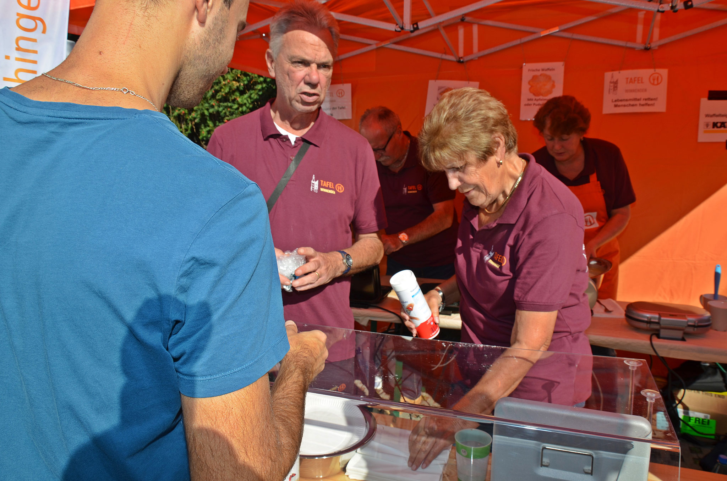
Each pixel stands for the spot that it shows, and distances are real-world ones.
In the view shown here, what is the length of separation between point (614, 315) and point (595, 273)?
0.38 m

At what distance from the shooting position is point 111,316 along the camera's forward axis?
2.04ft

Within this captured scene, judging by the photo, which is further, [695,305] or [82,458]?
[695,305]

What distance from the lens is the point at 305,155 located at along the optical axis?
2207mm

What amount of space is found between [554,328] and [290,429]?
49.8 inches

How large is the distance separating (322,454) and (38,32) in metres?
2.81

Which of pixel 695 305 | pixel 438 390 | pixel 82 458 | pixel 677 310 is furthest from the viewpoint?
pixel 695 305

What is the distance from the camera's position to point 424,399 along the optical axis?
1.25 m

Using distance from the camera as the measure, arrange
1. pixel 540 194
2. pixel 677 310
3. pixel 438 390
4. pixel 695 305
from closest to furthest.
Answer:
pixel 438 390 → pixel 540 194 → pixel 677 310 → pixel 695 305

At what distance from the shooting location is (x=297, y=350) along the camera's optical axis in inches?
40.9

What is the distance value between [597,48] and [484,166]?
346cm

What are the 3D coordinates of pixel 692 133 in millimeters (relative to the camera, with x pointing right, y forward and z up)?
(2881, 4234, 934)

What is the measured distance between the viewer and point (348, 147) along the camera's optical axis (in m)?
2.29

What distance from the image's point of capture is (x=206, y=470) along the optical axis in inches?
26.6

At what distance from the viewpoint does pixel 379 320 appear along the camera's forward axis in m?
3.37

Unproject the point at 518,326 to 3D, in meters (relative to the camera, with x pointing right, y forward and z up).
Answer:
(0.54, 1.67, -0.30)

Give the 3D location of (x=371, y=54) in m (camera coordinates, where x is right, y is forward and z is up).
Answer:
(0.08, 5.31, 2.04)

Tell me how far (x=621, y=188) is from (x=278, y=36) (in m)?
2.99

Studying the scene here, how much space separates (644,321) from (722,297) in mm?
719

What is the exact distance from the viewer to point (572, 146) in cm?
369

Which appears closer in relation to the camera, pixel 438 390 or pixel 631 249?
pixel 438 390

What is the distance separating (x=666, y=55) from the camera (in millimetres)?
4242
